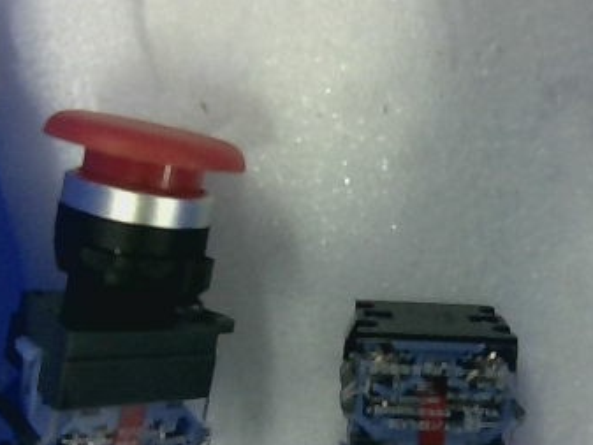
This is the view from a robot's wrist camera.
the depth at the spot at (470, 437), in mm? 159
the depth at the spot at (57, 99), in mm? 180
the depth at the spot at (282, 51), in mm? 176
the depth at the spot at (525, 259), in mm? 180
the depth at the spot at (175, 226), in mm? 153
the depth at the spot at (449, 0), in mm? 172
